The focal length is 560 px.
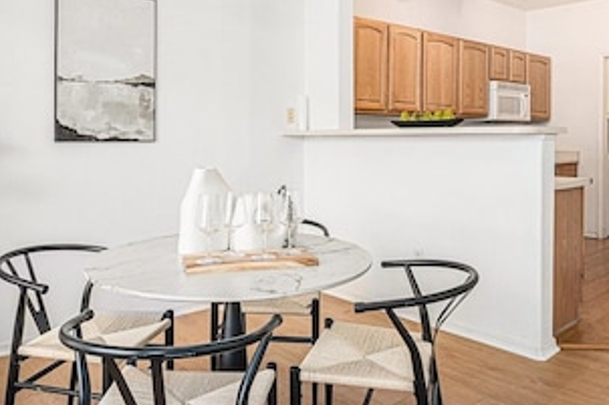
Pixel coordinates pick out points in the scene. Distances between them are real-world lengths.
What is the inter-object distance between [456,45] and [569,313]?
9.15ft

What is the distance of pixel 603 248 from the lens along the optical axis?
5.76m

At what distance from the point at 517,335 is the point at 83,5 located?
9.80 ft

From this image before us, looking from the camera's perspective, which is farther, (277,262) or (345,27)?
(345,27)

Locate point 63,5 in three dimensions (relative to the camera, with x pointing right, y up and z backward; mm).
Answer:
(-1330, 1099, -3005)

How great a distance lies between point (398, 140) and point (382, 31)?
1.38 m

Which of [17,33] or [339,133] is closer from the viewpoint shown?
[17,33]

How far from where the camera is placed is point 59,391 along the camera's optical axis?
6.38 feet

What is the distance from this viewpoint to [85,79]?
10.3ft

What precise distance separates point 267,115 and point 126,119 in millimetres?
1111

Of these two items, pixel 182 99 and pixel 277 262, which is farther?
pixel 182 99

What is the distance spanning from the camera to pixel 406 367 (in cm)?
184

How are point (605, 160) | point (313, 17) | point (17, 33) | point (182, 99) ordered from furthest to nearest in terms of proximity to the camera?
point (605, 160) → point (313, 17) → point (182, 99) → point (17, 33)

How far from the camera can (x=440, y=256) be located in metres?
3.41

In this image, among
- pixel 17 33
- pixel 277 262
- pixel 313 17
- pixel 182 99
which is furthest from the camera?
pixel 313 17

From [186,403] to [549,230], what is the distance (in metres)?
2.12

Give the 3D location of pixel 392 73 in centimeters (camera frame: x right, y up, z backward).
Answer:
(74, 110, -464)

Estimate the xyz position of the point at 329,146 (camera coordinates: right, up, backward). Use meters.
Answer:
(0.19, 0.43, -4.14)

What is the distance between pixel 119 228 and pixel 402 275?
177 centimetres

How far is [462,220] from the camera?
10.7 feet

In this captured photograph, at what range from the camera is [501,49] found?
567cm

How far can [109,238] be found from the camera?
3374 mm

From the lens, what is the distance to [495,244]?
3132 millimetres
